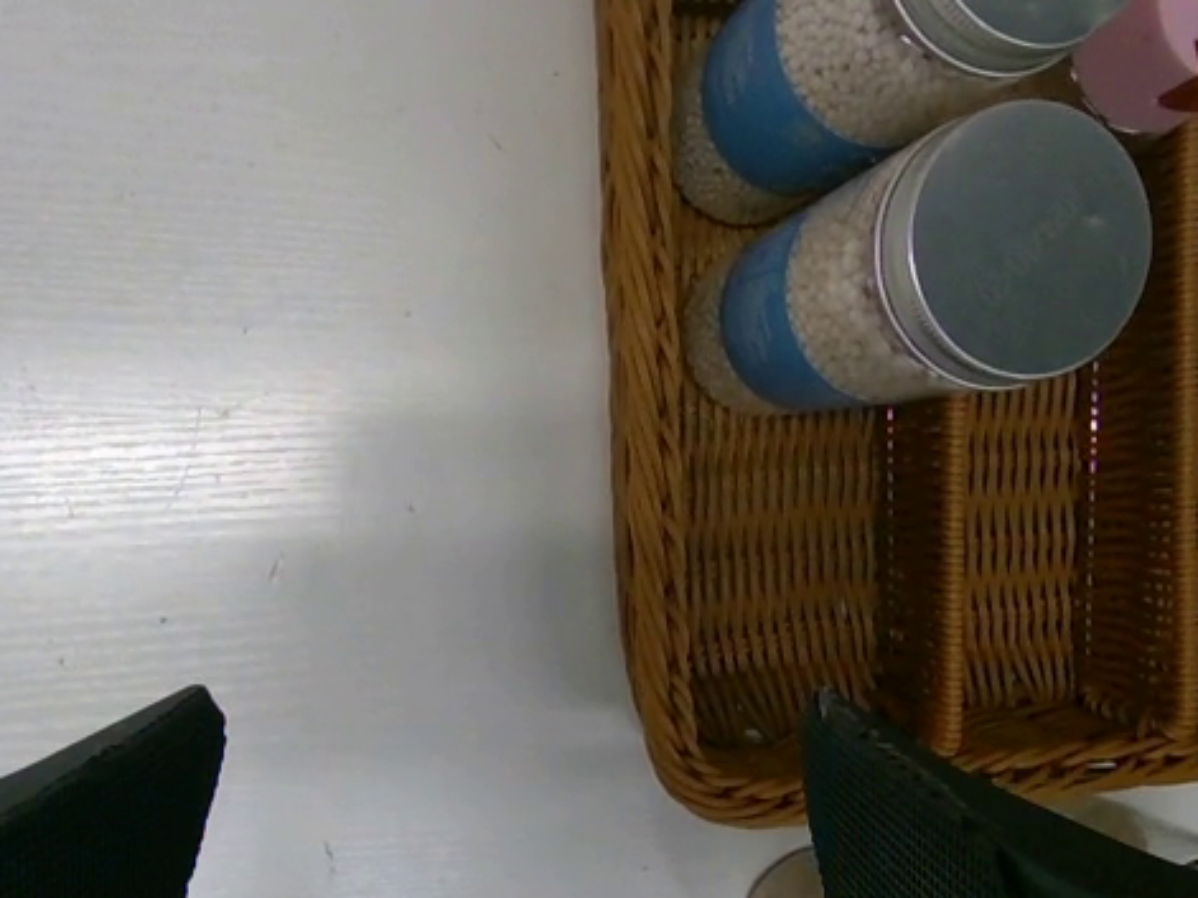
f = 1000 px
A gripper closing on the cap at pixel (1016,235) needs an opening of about 0.059 metres.
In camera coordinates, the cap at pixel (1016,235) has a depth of 0.205 metres.
